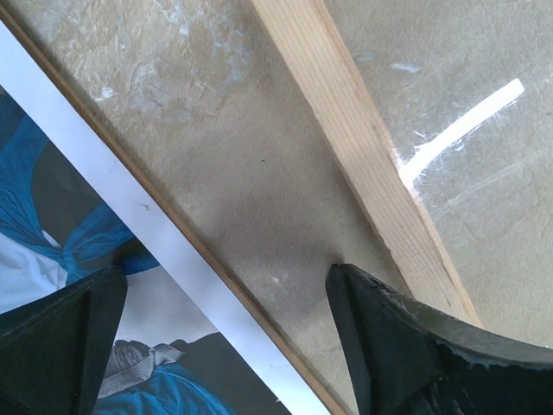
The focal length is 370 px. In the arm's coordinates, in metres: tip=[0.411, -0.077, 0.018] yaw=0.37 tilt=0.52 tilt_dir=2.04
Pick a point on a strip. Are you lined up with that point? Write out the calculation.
Strip: pixel (297, 19)
Spot straight below the gripper: (229, 269)
Offset right in the image ≈ 0.022 m
Offset up in the image ≈ 0.091 m
Image right, in the arm's axes = (cos(yaw), sin(yaw)) = (cos(0.37), sin(0.37)) = (0.932, 0.362)
Image up, in the arm's axes = (-sin(yaw), cos(yaw)) = (-0.362, 0.932)
Move = offset right * image right + offset up * image up = 0.022 * (0.932, 0.362) + 0.091 * (-0.362, 0.932) = (-0.012, 0.093) m
Goal = tip + move = (0.411, -0.077) + (-0.012, 0.093) = (0.399, 0.016) m
Length of the move = sqrt((-0.012)^2 + 0.093^2) = 0.094 m
Lined up (within 0.02 m)? 0.094 >= 0.02, so no
